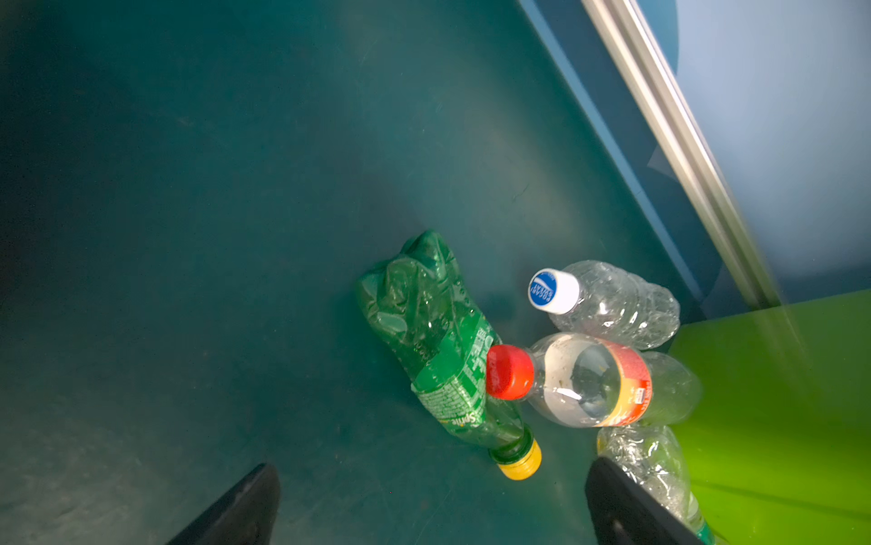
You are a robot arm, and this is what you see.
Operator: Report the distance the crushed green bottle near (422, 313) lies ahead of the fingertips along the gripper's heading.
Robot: 7 centimeters.
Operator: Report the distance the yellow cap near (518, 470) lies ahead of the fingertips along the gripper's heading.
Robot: 6 centimeters.
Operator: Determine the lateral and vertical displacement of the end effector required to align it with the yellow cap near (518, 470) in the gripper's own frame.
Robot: 6 centimeters to the right / 9 centimeters down.
